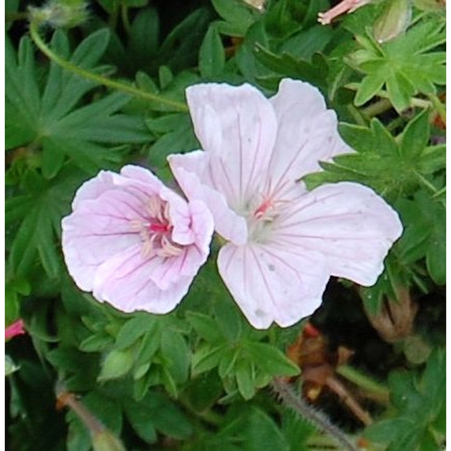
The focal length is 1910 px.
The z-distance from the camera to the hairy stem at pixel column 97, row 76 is 32.5 cm.
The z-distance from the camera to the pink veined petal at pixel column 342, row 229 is 28.7 cm.
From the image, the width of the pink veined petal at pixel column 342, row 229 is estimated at 1.7 cm.
